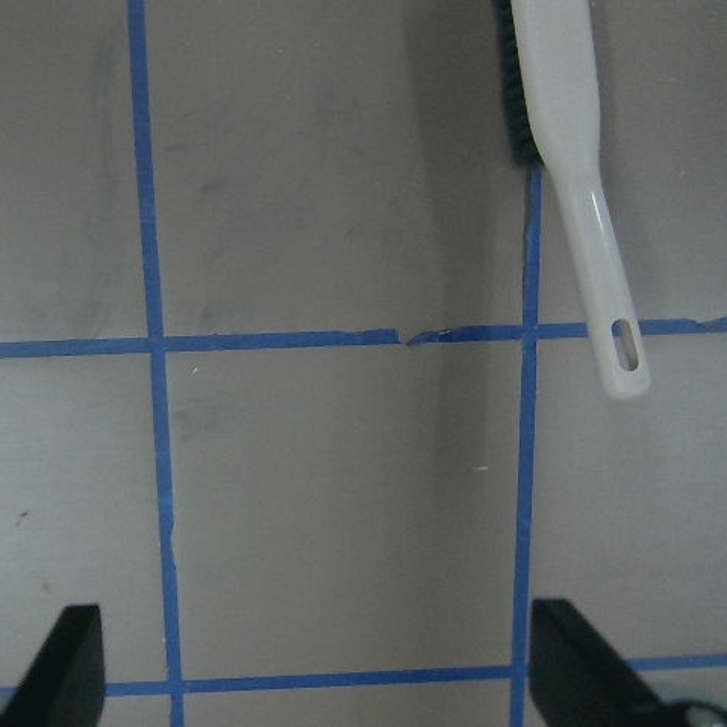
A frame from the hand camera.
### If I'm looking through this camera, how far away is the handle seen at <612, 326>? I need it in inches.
15 in

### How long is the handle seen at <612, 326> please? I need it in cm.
12 cm

